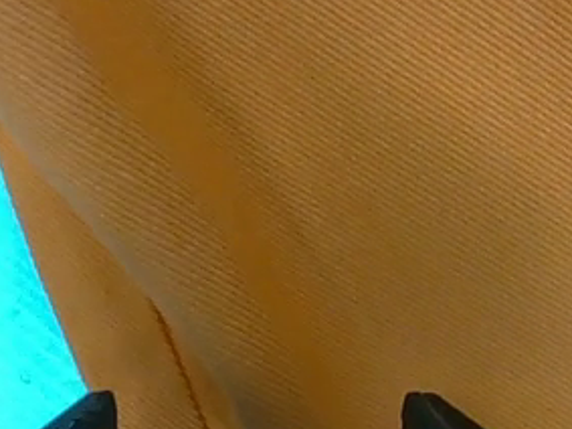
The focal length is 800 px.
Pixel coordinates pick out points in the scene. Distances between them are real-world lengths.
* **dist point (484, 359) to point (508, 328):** 0.8 centimetres.
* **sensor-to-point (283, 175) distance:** 15.1 centimetres.
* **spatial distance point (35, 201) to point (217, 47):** 4.7 centimetres.
